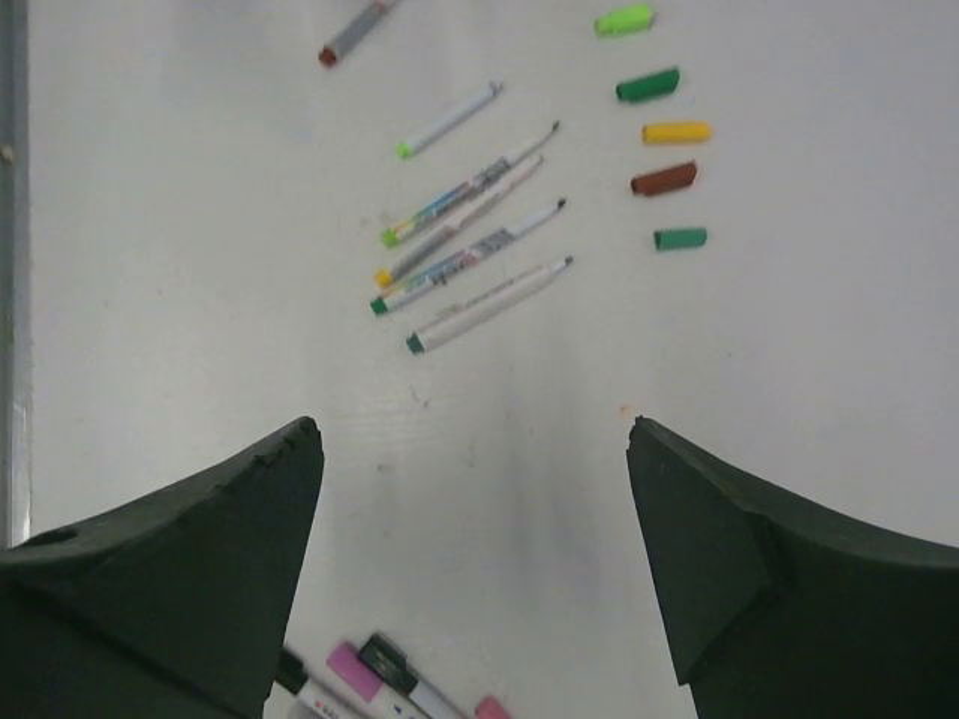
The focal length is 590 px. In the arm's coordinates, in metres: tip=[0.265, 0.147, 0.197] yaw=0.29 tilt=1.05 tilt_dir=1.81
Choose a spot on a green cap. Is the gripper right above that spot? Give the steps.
Green cap: at (645, 89)
Where the gripper would land: (449, 448)
Offset right in the image ~ 0.122 m
Offset up in the image ~ 0.228 m
Image right, in the arm's axes = (cos(yaw), sin(yaw)) = (cos(0.29), sin(0.29)) = (0.958, 0.286)
Image up, in the arm's axes = (-sin(yaw), cos(yaw)) = (-0.286, 0.958)
Move = offset right * image right + offset up * image up = 0.122 * (0.958, 0.286) + 0.228 * (-0.286, 0.958) = (0.052, 0.253) m
New position = tip + move = (0.265, 0.147) + (0.052, 0.253) = (0.317, 0.400) m
Length of the move = sqrt(0.052**2 + 0.253**2) = 0.258 m
Lined up (within 0.02 m)? 0.258 >= 0.02, so no
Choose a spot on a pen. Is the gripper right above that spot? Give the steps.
Pen: at (397, 295)
Where the gripper would land: (449, 448)
Offset right in the image ~ -0.031 m
Offset up in the image ~ 0.086 m
Image right, in the arm's axes = (cos(yaw), sin(yaw)) = (cos(0.29), sin(0.29)) = (0.958, 0.286)
Image up, in the arm's axes = (-sin(yaw), cos(yaw)) = (-0.286, 0.958)
Move = offset right * image right + offset up * image up = -0.031 * (0.958, 0.286) + 0.086 * (-0.286, 0.958) = (-0.054, 0.074) m
New position = tip + move = (0.265, 0.147) + (-0.054, 0.074) = (0.211, 0.221) m
Length of the move = sqrt((-0.054)**2 + 0.074**2) = 0.092 m
Lined up (within 0.02 m)? 0.092 >= 0.02, so no
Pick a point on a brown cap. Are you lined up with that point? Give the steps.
Brown cap: at (675, 179)
Where the gripper would land: (449, 448)
Offset right in the image ~ 0.137 m
Offset up in the image ~ 0.167 m
Image right, in the arm's axes = (cos(yaw), sin(yaw)) = (cos(0.29), sin(0.29)) = (0.958, 0.286)
Image up, in the arm's axes = (-sin(yaw), cos(yaw)) = (-0.286, 0.958)
Move = offset right * image right + offset up * image up = 0.137 * (0.958, 0.286) + 0.167 * (-0.286, 0.958) = (0.083, 0.199) m
New position = tip + move = (0.265, 0.147) + (0.083, 0.199) = (0.348, 0.346) m
Length of the move = sqrt(0.083**2 + 0.199**2) = 0.216 m
Lined up (within 0.02 m)? 0.216 >= 0.02, so no
